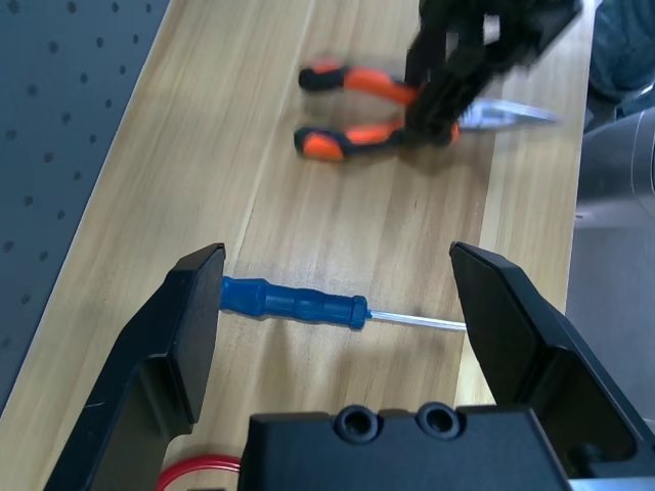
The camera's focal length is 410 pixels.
pixel (29,445) depth from viewpoint ... 22.6 cm
the small blue-handled screwdriver near (292,302) depth from viewpoint ... 22.8 cm
pixel (478,338) depth from viewpoint ... 11.2 cm
pixel (415,363) depth from viewpoint ... 22.5 cm
pixel (448,309) depth from viewpoint ... 23.2 cm
pixel (58,367) depth from viewpoint ... 23.5 cm
camera range to pixel (99,455) ... 6.1 cm
lens-to-pixel (324,272) distance ... 24.2 cm
